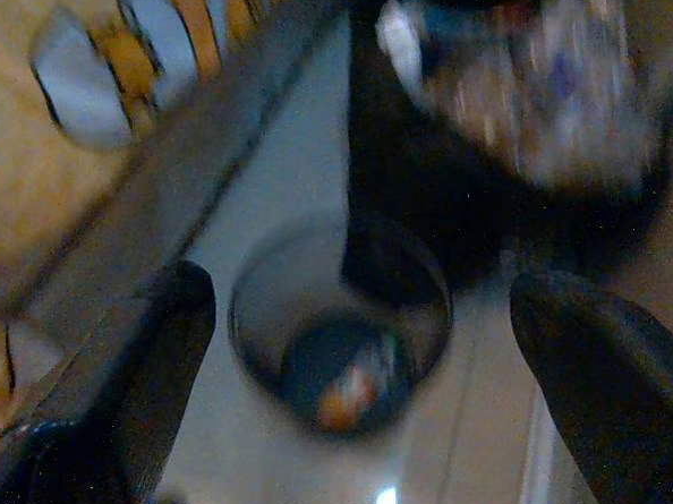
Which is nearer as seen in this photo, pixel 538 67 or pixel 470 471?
pixel 538 67

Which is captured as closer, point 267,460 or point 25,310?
point 25,310

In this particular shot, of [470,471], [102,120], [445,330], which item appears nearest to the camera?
[102,120]

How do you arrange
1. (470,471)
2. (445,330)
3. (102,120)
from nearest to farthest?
(102,120) < (445,330) < (470,471)

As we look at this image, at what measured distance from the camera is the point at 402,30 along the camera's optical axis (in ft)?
2.22

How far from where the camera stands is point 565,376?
0.286 feet

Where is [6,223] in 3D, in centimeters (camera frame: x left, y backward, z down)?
(30.1, -41.3, -2.6)

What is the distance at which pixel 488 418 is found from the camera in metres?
0.69

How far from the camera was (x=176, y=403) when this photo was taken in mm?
84

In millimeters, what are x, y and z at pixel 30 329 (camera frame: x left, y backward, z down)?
(324, -480, 81)

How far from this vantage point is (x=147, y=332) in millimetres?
70

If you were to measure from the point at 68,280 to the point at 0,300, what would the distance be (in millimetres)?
90

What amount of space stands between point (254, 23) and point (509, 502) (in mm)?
794

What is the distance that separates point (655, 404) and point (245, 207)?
84.0cm

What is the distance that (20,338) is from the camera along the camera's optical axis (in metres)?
0.45

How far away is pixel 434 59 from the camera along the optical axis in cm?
68.4

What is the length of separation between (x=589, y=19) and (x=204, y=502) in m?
0.78

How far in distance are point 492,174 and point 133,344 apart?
52.6cm

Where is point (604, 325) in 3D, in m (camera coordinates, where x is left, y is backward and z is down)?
(-0.042, -0.072, 0.012)

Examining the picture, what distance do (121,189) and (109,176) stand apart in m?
0.10

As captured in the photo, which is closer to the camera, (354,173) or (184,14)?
(184,14)

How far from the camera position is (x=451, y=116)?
21.99 inches

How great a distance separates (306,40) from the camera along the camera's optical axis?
1002 mm
